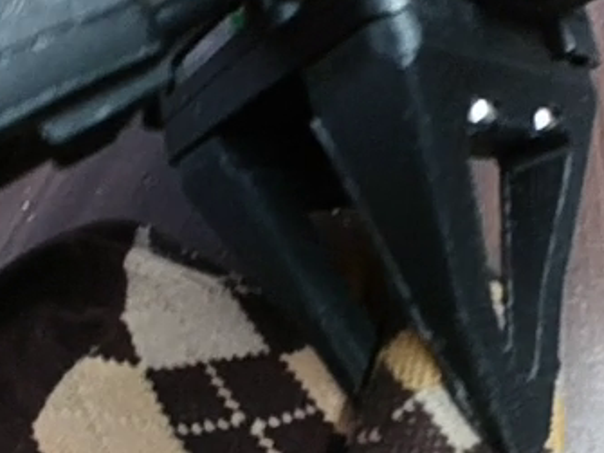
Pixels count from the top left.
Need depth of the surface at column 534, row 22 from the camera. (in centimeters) 10.3 cm.
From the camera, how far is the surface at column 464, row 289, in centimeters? 9.0 cm.
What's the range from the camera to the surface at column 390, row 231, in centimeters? 9.2 cm.
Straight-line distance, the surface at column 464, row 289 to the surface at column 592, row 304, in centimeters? 8.2 cm.
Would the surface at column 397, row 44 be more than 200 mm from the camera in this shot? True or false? False.
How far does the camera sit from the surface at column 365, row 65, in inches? 3.3 in.
